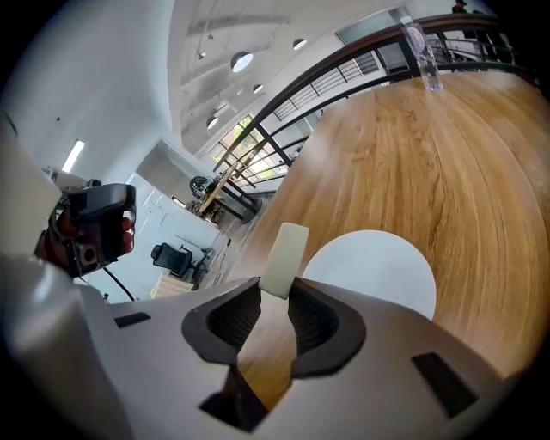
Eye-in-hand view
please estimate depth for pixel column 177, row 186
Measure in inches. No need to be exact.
168 inches.
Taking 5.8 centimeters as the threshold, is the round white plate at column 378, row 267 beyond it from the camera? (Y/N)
Y.
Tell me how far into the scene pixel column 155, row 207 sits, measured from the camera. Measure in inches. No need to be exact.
87 inches.
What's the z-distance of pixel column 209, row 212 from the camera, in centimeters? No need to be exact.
384 centimeters.
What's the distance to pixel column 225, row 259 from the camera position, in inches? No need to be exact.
82 inches.
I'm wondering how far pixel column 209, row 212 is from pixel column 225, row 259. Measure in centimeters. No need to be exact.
231 centimeters.
